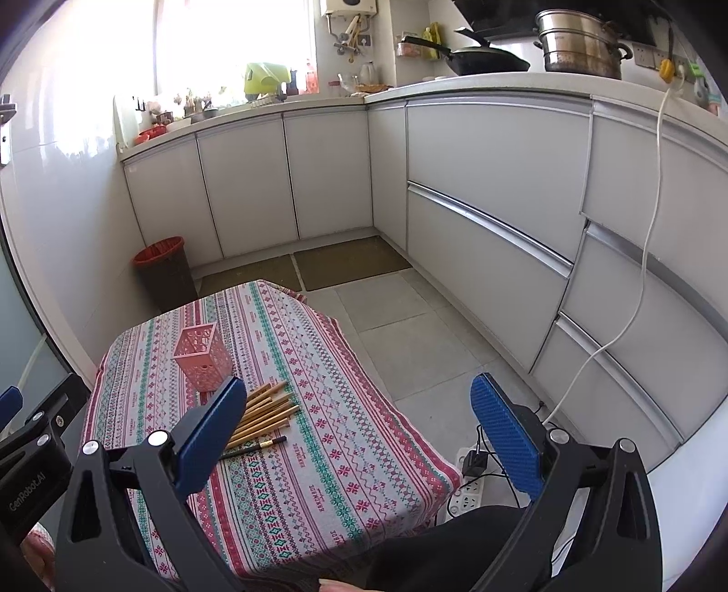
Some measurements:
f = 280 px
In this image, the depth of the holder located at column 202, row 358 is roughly 38.5 centimeters.
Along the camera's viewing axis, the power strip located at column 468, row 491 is 45.4 centimeters out.
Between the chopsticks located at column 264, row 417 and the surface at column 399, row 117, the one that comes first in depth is the chopsticks located at column 264, row 417.
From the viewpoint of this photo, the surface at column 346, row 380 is 45.3 centimeters away.
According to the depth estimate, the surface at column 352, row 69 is 136.1 centimeters from the camera.
